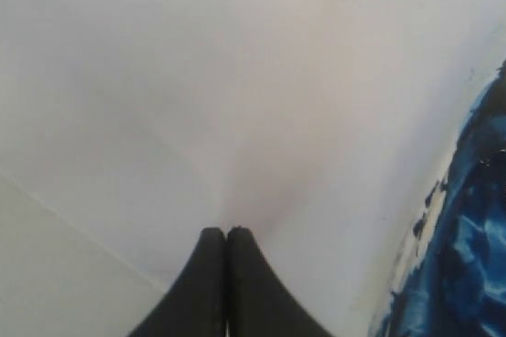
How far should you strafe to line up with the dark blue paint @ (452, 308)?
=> Right 79 mm
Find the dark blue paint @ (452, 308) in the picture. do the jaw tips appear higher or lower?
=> Higher
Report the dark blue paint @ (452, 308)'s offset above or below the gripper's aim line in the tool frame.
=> Down 37 mm
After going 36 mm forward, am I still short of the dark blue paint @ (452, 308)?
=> Nope
